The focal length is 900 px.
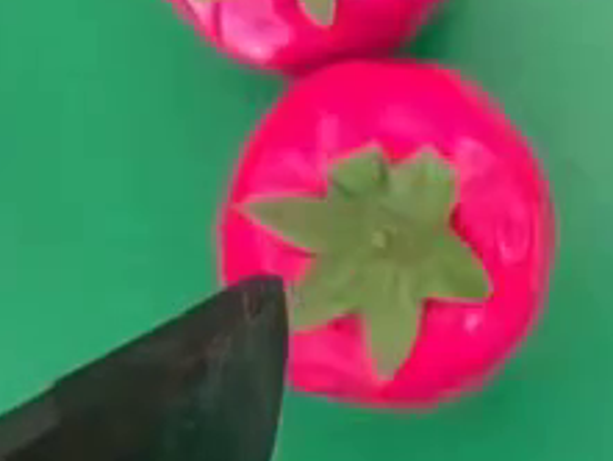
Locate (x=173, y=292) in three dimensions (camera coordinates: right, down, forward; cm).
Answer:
(-3.3, 1.6, 24.5)

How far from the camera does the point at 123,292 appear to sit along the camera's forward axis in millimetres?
247

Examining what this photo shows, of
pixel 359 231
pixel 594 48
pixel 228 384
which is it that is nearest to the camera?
pixel 228 384

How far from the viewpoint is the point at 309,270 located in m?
0.169

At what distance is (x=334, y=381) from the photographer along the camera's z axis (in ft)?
0.575

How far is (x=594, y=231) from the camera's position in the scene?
22.9 cm

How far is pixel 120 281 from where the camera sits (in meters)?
0.247

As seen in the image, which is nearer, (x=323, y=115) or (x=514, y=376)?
(x=323, y=115)

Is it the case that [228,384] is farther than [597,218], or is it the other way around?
[597,218]

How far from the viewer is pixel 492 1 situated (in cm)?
23.3

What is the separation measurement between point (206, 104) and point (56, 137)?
0.040 metres

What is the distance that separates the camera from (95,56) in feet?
0.806

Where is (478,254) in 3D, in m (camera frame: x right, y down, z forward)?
(0.032, 0.004, 0.167)

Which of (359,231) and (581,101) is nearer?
(359,231)

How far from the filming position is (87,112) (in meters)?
0.246

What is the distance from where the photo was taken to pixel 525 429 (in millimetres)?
233

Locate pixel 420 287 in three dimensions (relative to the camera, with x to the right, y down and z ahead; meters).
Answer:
(0.021, 0.010, 0.168)

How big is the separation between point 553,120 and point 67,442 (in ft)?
0.602

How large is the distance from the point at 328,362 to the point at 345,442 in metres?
0.075

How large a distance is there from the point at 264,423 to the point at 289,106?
0.094 m

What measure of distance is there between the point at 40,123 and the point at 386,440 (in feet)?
0.400

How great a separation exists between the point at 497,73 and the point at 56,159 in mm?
117

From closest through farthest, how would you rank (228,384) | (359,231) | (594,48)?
(228,384), (359,231), (594,48)
